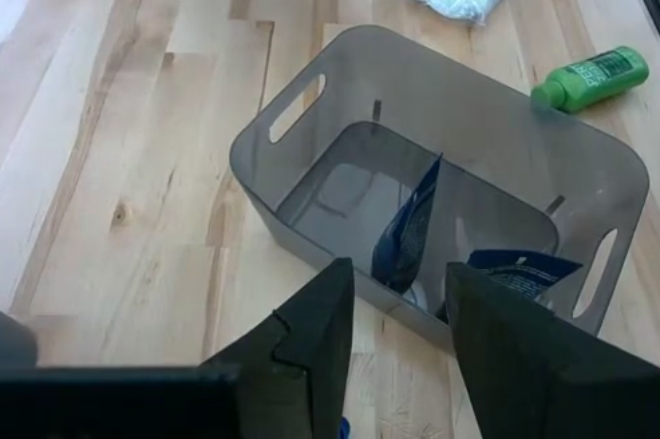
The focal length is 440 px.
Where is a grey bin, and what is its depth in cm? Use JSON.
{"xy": [542, 182], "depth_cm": 29.0}
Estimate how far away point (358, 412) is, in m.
0.240
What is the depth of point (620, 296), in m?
0.280
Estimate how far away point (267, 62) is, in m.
0.363
